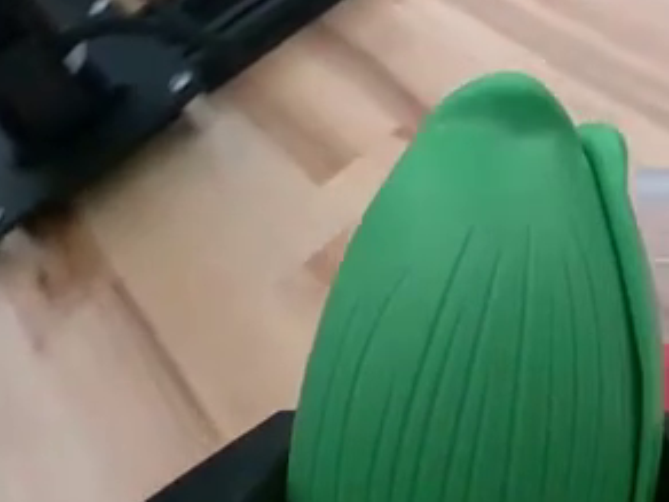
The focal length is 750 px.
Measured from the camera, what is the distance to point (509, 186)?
7.9 centimetres

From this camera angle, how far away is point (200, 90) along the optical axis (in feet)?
1.214

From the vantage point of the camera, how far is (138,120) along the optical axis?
0.370m

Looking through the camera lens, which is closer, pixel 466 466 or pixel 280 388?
pixel 466 466

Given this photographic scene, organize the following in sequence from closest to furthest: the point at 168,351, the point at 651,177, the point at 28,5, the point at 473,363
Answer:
the point at 473,363 → the point at 651,177 → the point at 168,351 → the point at 28,5

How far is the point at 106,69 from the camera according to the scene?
1.299 feet

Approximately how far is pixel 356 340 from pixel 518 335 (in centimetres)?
1.8

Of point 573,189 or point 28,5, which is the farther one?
point 28,5

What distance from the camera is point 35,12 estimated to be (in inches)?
13.73

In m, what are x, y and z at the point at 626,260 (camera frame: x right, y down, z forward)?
(0.032, 0.001, 0.078)

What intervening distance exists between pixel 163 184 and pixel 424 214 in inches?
11.99

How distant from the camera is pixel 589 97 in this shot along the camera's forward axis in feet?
1.027

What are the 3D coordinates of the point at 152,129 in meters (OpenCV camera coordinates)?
(-0.086, -0.057, 0.370)

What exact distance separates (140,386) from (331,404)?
23.1 centimetres

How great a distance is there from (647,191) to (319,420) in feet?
0.400

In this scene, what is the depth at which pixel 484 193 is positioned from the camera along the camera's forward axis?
0.260 ft

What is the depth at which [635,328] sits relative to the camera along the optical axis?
0.078 meters

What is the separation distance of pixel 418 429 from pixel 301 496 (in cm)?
1.8

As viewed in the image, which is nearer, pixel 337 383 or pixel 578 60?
pixel 337 383

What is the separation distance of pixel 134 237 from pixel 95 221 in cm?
3.0

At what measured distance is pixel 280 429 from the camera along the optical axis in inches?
3.76

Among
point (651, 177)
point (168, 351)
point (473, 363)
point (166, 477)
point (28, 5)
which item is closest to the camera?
point (473, 363)

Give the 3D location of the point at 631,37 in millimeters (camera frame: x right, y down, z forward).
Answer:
(135, -96, 327)
